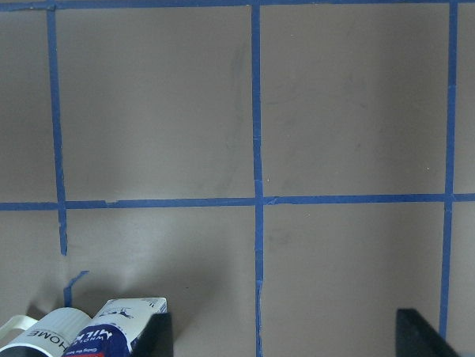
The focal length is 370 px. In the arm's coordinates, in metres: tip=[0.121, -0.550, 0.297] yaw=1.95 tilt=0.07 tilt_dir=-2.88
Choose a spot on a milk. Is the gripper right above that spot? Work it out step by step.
Milk: at (111, 332)
Where the gripper would land: (263, 223)
Error right in the picture ≈ -0.161 m
Error up in the picture ≈ -0.096 m
Picture right, in the arm's axes = (cos(yaw), sin(yaw)) = (cos(1.95), sin(1.95)) = (-0.370, 0.929)
Picture up, in the arm's axes = (-sin(yaw), cos(yaw)) = (-0.929, -0.370)
Move = error right · picture right + error up · picture up = -0.161 · (-0.370, 0.929) + (-0.096) · (-0.929, -0.370) = (0.149, -0.114) m
Target = tip + move = (0.121, -0.550) + (0.149, -0.114) = (0.270, -0.664) m
Length of the move = √(0.149² + (-0.114)²) = 0.188 m
Lined up (within 0.02 m)? 0.188 ≥ 0.02, so no
